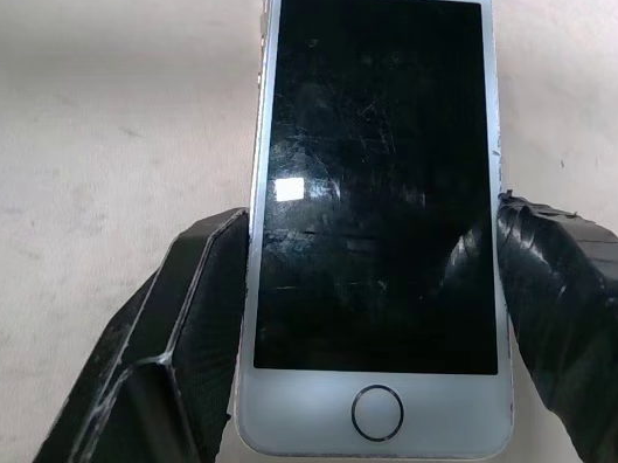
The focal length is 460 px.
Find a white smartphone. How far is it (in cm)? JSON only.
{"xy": [375, 351], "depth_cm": 8.8}
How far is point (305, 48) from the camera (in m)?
0.107
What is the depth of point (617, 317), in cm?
6.1
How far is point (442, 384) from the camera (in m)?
0.087
